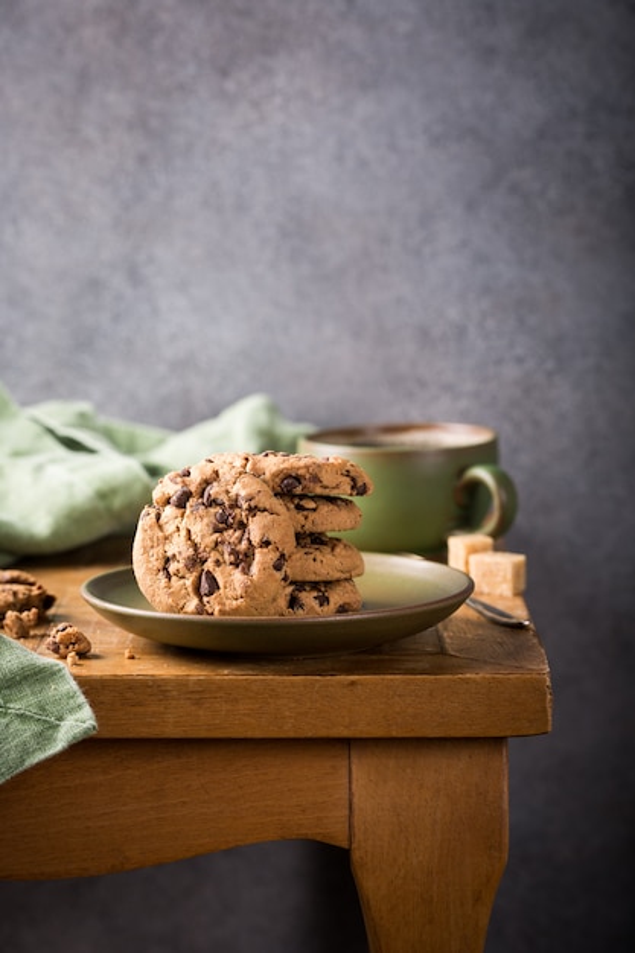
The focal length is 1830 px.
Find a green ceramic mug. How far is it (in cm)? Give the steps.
Position in the image: (422, 483)
Opposite edges: (299, 451), (516, 503)
Apparent size = √((516 - 299)² + (503 - 451)²) = 223 px
True size ≈ 11.4 cm
Depth = focal length × true size / apparent size = 1830 × 11.4 / 223 = 93.6 cm
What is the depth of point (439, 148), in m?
1.119
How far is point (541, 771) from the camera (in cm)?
116.5
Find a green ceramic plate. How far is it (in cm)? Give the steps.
Position in the image: (378, 620)
Opposite edges: (101, 614), (463, 602)
Apparent size = √((463 - 101)² + (614 - 602)²) = 362 px
True size ≈ 14.4 cm
Depth = focal length × true size / apparent size = 1830 × 14.4 / 362 = 72.8 cm
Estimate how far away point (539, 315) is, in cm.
113.1
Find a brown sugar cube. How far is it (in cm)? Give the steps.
Position in the image: (498, 573)
Opposite edges: (469, 570), (526, 576)
Apparent size = √((526 - 469)² + (576 - 570)²) = 57 px
True size ≈ 2.7 cm
Depth = focal length × true size / apparent size = 1830 × 2.7 / 57 = 86.7 cm
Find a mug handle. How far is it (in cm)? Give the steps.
Position in the image: (497, 497)
Opposite edges: (475, 463), (506, 532)
Apparent size = √((506 - 475)² + (532 - 463)²) = 76 px
True size ≈ 3.8 cm
Depth = focal length × true size / apparent size = 1830 × 3.8 / 76 = 91.5 cm
